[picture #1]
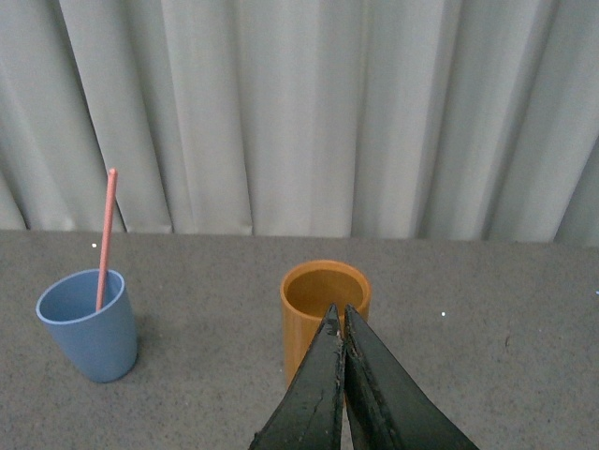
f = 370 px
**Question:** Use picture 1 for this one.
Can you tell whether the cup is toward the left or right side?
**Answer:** Left.

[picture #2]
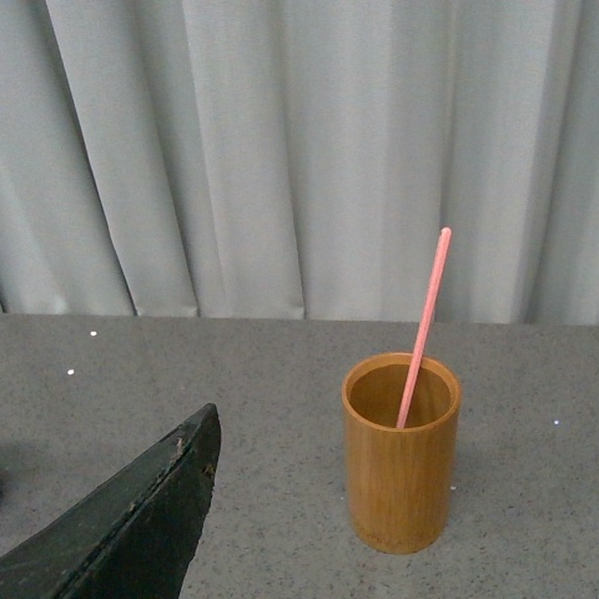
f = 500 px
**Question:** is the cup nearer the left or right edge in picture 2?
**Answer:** Right.

